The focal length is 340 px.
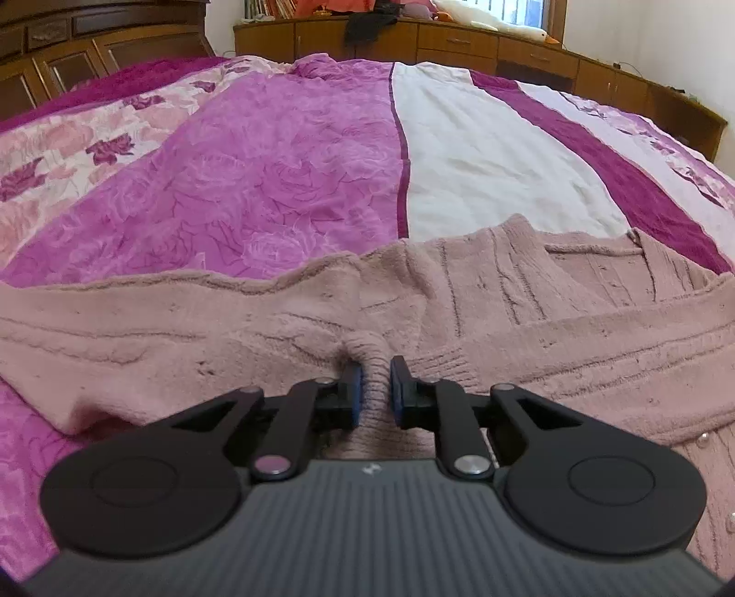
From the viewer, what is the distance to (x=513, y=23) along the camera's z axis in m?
2.018

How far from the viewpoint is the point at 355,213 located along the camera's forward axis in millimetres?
297

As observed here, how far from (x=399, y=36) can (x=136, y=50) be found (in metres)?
1.549

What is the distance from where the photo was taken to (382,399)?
0.436ft

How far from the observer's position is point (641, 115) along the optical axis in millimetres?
1562

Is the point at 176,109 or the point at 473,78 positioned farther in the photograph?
the point at 473,78

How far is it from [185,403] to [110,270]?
18.1cm

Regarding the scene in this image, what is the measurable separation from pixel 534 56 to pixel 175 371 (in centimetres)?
249.4

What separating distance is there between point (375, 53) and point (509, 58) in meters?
0.874

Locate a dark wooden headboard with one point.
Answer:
[69,55]

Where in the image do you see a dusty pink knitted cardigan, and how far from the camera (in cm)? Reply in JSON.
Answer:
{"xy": [505, 299], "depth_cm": 21.6}

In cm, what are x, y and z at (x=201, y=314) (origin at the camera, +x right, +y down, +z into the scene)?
(-9.9, 1.9, 18.0)

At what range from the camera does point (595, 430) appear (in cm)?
6.1

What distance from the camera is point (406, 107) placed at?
591 mm

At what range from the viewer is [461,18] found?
170.4 centimetres

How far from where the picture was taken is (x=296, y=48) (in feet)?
5.766

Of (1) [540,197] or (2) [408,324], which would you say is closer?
(2) [408,324]

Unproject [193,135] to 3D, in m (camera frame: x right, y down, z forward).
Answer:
(-0.238, -0.195, 0.377)
